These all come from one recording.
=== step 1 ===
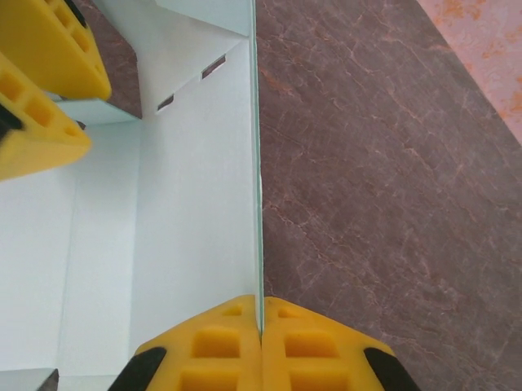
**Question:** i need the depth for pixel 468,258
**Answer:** 312 millimeters

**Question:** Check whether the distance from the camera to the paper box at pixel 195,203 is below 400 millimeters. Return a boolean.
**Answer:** True

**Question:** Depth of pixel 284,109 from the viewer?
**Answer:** 296 millimeters

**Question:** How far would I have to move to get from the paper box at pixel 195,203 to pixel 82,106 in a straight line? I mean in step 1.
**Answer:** 89 millimeters

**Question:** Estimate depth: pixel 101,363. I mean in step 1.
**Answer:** 173 millimeters

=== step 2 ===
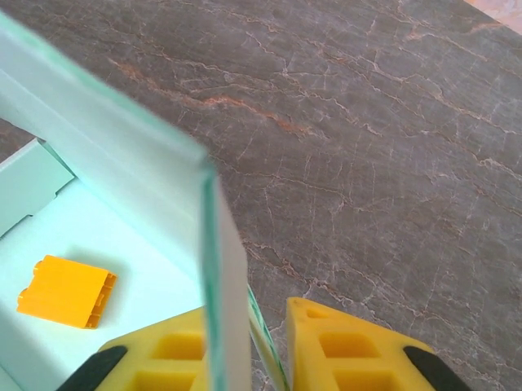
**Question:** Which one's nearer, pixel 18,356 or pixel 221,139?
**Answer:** Pixel 18,356

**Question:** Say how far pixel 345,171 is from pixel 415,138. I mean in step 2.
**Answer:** 67 millimeters

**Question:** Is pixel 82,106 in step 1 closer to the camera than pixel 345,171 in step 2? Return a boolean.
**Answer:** True

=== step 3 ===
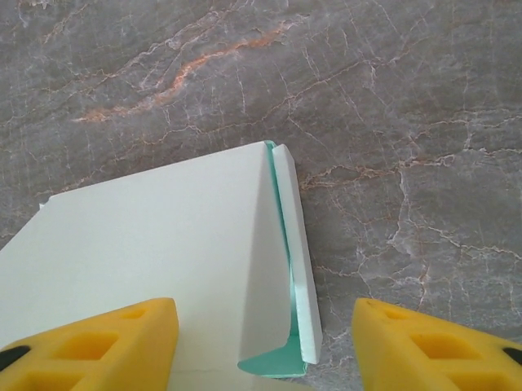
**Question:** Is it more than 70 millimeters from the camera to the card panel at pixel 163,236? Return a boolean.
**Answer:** True

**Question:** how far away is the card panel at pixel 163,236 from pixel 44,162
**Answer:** 189 millimeters

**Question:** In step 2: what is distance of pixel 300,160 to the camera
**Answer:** 235 millimeters

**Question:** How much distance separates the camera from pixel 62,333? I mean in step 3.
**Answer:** 69 millimeters

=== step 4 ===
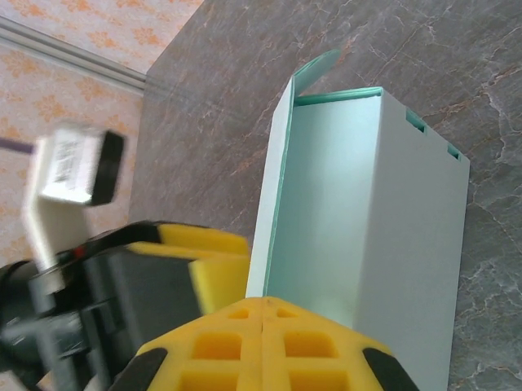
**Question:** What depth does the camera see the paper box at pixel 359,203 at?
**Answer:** 106 millimeters

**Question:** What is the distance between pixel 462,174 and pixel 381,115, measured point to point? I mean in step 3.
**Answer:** 52 millimeters

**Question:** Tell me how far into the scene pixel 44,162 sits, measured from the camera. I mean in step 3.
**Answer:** 257 millimeters

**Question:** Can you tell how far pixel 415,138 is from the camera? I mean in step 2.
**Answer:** 249 millimeters

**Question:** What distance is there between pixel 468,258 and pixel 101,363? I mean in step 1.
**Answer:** 324 millimeters

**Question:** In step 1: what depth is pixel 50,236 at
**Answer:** 193 millimeters

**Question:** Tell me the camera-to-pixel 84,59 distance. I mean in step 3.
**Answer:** 253 millimeters

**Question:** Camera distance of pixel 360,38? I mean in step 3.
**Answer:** 185 millimeters

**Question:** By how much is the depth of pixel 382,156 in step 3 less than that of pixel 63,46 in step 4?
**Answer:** 462 millimeters

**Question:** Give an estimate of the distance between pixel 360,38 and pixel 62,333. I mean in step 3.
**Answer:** 196 millimeters

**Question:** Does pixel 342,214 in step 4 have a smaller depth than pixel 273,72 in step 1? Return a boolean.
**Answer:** True

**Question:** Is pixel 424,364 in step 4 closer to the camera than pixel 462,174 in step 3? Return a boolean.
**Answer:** True

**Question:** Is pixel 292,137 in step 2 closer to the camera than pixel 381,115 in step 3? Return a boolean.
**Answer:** False

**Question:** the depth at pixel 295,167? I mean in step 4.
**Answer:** 116 millimeters

